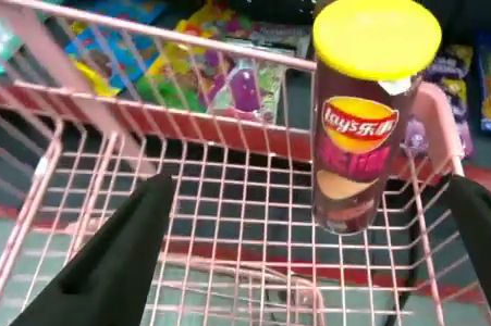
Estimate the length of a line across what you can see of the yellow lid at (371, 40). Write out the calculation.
Real span ≈ 7.1 cm
Edge pixels: (314, 40), (440, 40)
Apparent span = 440 - 314 = 126 px
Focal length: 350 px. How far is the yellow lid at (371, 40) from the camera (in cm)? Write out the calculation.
Distance from the camera = focal length × real span / apparent span = 350 × 7.1 / 126 = 19.7 cm
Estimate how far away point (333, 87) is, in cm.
21.1
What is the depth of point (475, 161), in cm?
55.5
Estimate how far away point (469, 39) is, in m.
0.679
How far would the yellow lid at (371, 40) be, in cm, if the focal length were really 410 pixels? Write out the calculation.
Distance from the camera = focal length × real span / apparent span = 410 × 7.1 / 126 = 23.1 cm
